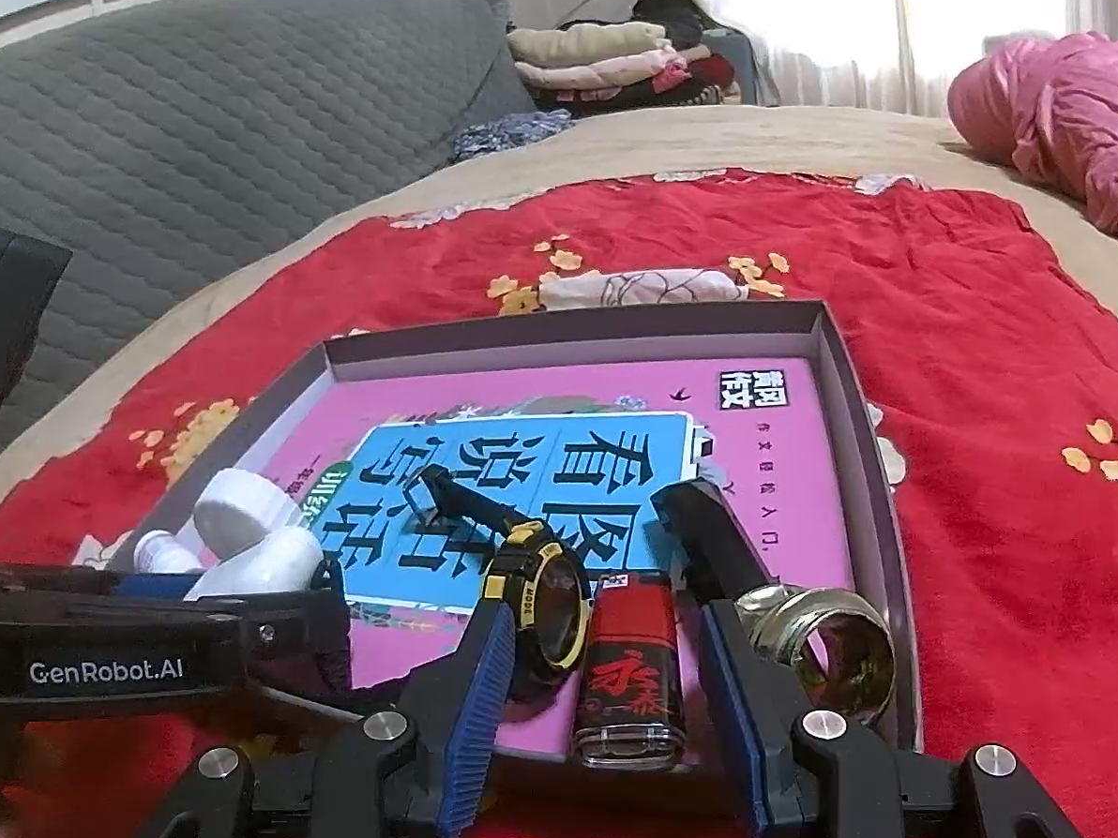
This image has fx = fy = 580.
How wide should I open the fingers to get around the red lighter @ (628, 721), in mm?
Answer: 22mm
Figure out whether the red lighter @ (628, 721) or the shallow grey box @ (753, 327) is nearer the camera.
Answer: The red lighter
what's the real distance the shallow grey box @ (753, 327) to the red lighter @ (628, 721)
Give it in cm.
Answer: 21.9cm
